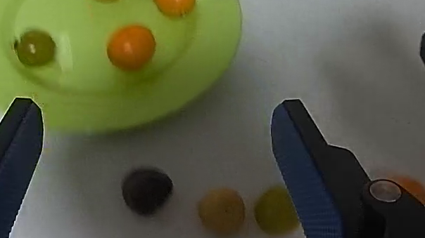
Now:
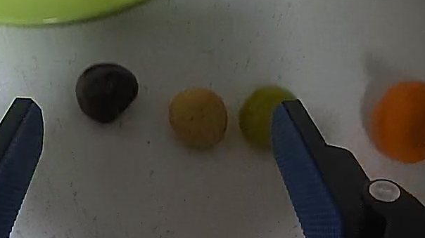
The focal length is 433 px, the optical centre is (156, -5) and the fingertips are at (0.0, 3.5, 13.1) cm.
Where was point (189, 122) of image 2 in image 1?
[215, 216]
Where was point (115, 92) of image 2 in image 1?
[153, 190]
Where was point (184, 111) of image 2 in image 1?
[211, 208]
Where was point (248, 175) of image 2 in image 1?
out of view
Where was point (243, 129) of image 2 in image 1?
[258, 220]
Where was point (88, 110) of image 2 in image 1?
[131, 204]
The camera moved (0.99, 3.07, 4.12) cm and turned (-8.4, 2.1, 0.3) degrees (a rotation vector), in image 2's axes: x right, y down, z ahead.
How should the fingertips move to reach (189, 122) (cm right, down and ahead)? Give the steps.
Same point in image 1: (215, 216)
Lens distortion: too large to triangulate
Depth ≈ 17.7 cm
Right of the camera ≈ 1.4 cm
Down from the camera ≈ 5.4 cm
From the fingertips = (right, down, depth) − fingertips = (1.4, 5.4, 17.7) − (0.0, 3.5, 13.1) = (1.4, 1.9, 4.6) cm
If I closed now, would that point be between the fingertips? no
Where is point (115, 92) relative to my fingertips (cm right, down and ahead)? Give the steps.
Same point in image 1: (153, 190)
Lens distortion: too large to triangulate
Depth ≈ 18.5 cm
Right of the camera = (x − centre x) × depth ÷ focal length = (115 − 156) × 18.5 ÷ 433 = -1.8 cm
Down from the camera = (y − centre y) × depth ÷ focal length = (92 − (-5)) × 18.5 ÷ 433 = 4.1 cm
From the fingertips = (right, down, depth) − fingertips = (-1.8, 4.1, 18.5) − (0.0, 3.5, 13.1) = (-1.8, 0.6, 5.4) cm
If I closed now, would that point be between the fingertips? no
